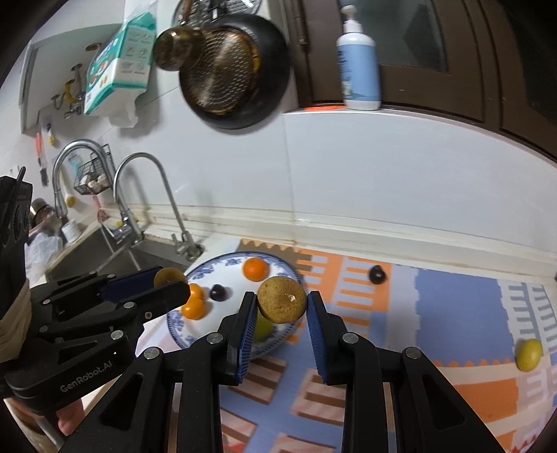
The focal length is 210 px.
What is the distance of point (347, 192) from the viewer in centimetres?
34.2

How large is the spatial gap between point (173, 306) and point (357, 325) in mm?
226

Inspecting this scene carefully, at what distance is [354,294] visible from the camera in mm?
299

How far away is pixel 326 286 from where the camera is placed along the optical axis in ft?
1.06

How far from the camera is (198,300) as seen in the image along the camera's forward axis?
11.57 inches

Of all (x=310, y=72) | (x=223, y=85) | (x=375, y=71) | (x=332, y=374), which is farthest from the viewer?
(x=310, y=72)

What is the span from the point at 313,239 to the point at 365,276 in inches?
4.94

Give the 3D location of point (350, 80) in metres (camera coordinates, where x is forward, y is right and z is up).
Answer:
(0.241, 0.101, 0.235)

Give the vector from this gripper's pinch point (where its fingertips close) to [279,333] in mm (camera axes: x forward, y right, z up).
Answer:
(122, -5, -81)

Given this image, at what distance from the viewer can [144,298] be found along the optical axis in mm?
112

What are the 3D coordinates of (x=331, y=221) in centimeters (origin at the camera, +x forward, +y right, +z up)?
(38.4, 9.1, 3.3)

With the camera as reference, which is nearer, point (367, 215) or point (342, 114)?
point (342, 114)

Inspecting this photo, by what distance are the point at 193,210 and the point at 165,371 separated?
0.49 metres

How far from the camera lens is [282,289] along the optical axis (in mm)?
114

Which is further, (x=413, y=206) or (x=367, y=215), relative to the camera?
(x=367, y=215)

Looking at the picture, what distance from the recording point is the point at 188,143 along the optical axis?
402mm

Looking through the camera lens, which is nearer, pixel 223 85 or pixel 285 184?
pixel 223 85

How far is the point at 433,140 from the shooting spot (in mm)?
232

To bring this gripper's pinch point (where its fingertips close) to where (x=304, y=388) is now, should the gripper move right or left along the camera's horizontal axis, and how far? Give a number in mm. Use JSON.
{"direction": "right", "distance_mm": 24}

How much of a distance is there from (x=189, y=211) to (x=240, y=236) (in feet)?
0.56

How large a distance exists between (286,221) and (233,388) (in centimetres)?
30.4

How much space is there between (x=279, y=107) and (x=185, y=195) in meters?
0.33

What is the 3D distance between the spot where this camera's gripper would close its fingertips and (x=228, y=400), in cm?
17.0

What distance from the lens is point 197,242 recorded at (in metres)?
0.48

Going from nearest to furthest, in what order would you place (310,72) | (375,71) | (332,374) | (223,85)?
1. (332,374)
2. (375,71)
3. (223,85)
4. (310,72)

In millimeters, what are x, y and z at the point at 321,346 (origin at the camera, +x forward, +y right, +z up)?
(79, 16, -43)

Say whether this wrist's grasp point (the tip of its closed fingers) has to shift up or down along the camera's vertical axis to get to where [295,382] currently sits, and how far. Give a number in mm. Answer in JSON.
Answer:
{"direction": "down", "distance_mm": 125}
